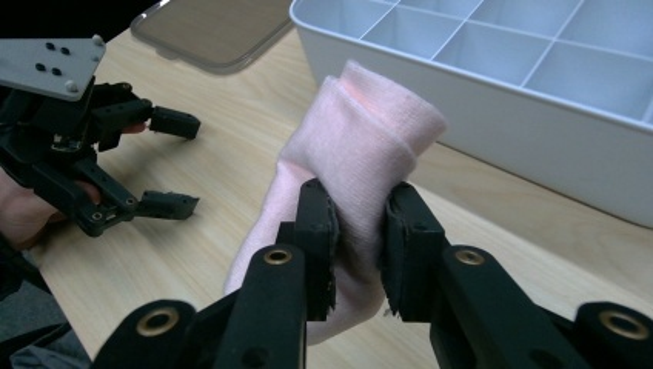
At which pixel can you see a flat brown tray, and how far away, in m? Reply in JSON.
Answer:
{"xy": [208, 26], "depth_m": 0.428}

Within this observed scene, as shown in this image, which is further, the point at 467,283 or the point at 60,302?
the point at 60,302

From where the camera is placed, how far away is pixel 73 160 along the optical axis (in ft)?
0.72

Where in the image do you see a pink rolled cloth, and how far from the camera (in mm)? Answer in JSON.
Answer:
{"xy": [347, 154], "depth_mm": 87}

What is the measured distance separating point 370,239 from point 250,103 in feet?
0.89

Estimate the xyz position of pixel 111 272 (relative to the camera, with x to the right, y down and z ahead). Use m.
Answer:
(-0.164, 0.068, 0.255)

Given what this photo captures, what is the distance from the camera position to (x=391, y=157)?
0.275ft

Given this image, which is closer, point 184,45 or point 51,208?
point 51,208

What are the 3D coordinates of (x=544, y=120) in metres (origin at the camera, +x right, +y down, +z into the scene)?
(0.118, -0.034, 0.179)

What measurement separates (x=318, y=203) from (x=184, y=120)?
25.6 cm

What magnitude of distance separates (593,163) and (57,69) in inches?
11.98

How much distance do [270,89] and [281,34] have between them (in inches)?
3.69

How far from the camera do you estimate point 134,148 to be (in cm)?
32.8

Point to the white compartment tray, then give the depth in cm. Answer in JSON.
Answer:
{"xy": [493, 108], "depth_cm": 19.4}

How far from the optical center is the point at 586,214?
0.691 feet

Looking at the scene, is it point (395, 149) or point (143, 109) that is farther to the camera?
point (143, 109)

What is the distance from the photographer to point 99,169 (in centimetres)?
22.8

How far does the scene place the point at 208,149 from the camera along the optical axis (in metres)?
0.31

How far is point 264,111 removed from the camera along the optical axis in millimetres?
321

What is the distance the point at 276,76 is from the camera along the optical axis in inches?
13.65
